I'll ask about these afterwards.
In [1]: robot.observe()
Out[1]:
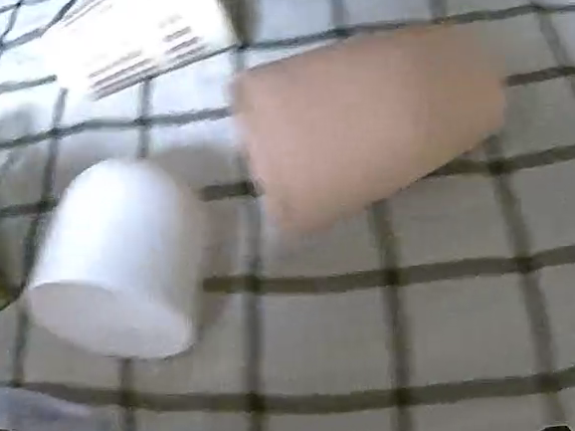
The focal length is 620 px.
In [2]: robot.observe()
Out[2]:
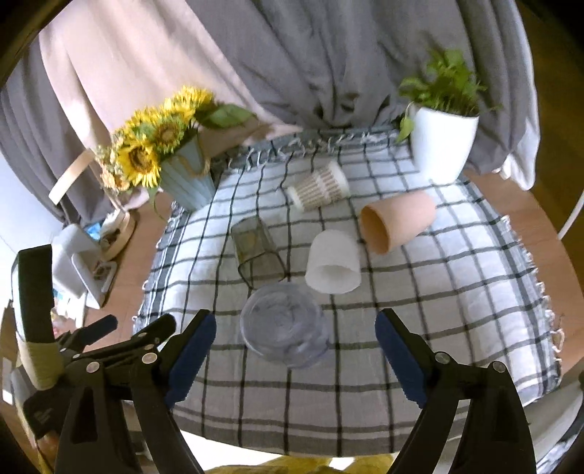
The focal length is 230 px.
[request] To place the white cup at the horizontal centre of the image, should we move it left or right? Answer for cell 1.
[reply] right
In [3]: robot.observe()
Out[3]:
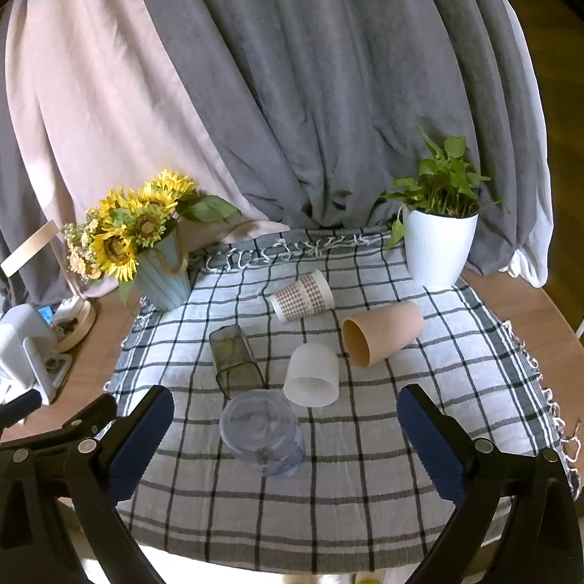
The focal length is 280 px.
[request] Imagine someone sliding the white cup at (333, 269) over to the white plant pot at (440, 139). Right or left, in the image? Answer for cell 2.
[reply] right
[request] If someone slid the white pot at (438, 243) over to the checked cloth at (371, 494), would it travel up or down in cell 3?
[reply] down
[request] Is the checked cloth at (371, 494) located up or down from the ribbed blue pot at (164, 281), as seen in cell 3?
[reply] down
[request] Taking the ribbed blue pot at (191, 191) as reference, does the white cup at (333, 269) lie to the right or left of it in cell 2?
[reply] right
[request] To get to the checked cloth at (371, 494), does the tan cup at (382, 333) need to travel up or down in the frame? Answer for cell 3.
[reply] down
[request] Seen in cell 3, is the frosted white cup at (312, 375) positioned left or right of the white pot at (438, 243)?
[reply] left
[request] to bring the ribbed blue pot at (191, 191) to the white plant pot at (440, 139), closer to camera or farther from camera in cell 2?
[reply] closer
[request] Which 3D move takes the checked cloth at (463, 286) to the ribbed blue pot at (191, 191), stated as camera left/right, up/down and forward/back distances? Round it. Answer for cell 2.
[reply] 0.47 m left, then 0.18 m up, then 0.20 m forward
